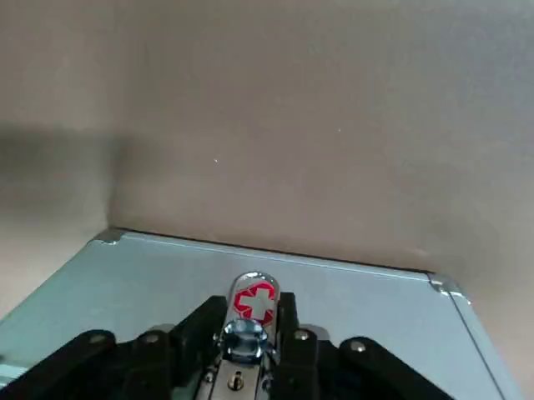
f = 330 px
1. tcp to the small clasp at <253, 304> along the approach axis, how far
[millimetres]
9mm.
